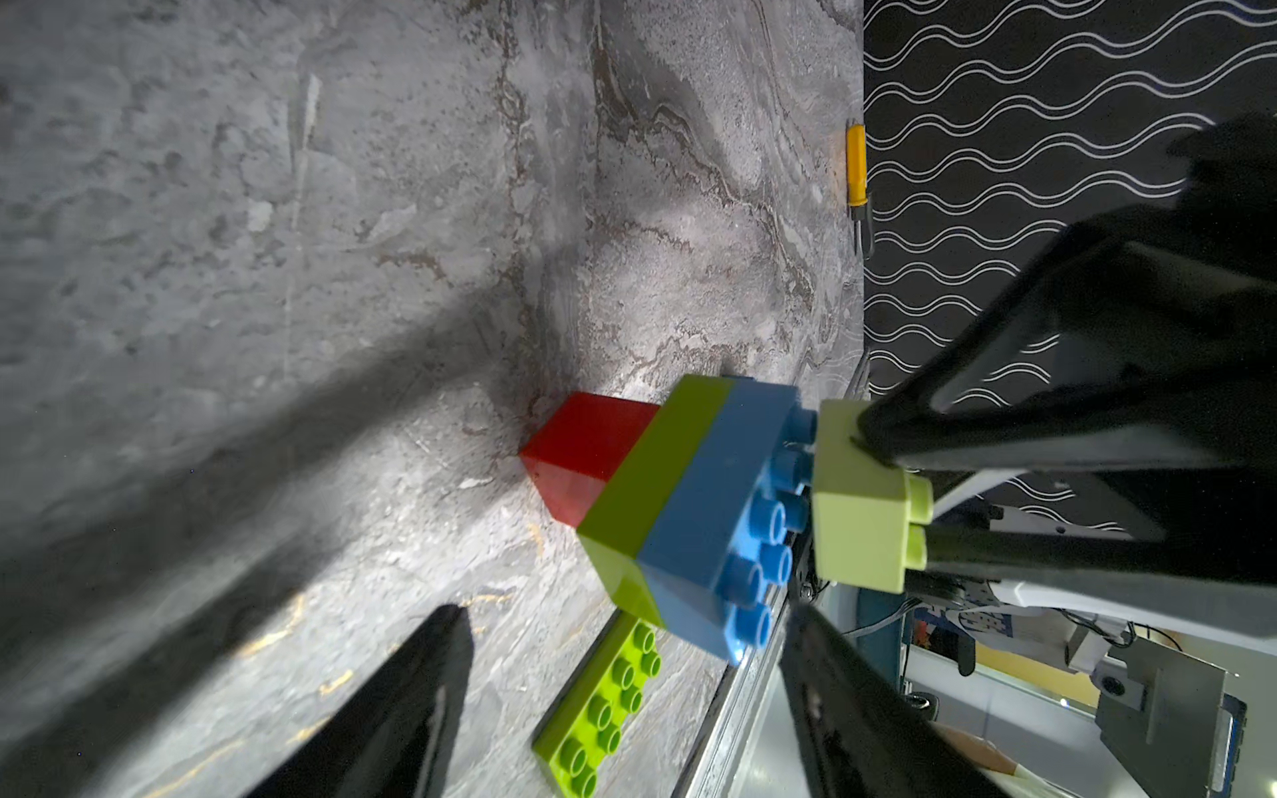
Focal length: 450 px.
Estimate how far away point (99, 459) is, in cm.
7.4
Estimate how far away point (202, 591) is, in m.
0.086
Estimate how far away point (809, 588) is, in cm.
43.5
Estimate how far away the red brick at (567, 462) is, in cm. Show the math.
Real size ≈ 4.0 cm
Endpoints: (542, 498), (613, 397)
Apparent size = √((613 - 542)² + (498 - 397)²) = 123 px
Depth = focal length × real size / apparent size = 450 × 4.0 / 123 = 14.6 cm
